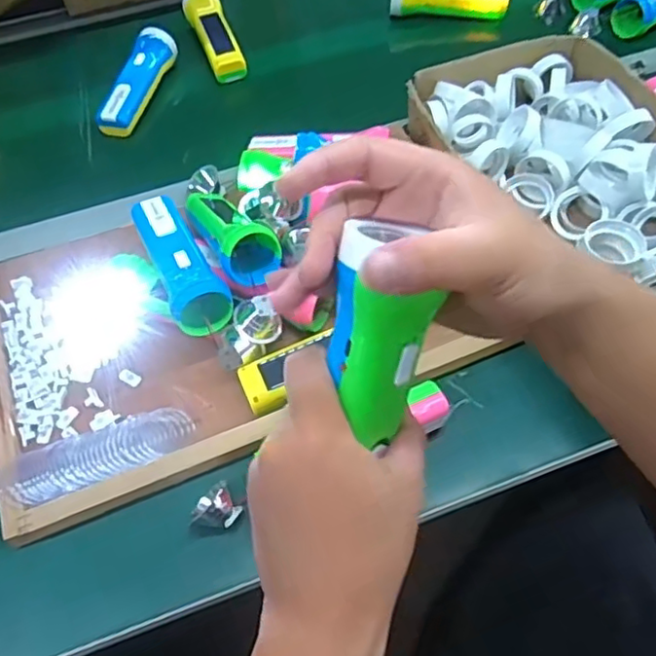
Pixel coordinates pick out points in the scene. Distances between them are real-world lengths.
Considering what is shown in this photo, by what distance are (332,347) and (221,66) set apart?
2.081 ft

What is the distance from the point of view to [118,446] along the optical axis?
51.2 cm

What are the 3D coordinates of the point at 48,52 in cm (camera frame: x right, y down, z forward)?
(-46.6, -45.9, 101.4)

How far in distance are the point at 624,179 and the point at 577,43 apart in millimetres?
207

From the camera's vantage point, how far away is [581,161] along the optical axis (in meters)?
0.622

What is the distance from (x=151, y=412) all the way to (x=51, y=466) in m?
0.088

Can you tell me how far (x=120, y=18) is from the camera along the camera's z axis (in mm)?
995

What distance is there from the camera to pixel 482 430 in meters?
0.537

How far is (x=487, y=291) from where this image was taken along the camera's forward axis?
257 millimetres

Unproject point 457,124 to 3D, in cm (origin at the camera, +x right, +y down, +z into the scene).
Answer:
(13.6, -21.4, 65.4)

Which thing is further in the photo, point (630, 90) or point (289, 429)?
point (630, 90)

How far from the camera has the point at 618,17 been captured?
0.814m

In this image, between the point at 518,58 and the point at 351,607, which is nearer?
the point at 351,607

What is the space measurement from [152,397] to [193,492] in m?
0.095

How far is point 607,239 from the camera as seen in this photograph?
1.943 feet

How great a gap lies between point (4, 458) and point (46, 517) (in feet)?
0.217

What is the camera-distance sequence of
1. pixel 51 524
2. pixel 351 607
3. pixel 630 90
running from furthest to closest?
pixel 630 90 → pixel 51 524 → pixel 351 607

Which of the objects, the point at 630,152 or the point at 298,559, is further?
the point at 630,152

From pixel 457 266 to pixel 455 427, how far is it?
1.071 feet

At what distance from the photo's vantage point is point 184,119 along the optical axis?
0.849 meters

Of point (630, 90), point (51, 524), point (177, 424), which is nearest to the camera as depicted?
point (51, 524)

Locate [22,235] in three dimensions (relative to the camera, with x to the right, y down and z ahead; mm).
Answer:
(-323, -98, 649)

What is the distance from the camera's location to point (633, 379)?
29.9cm
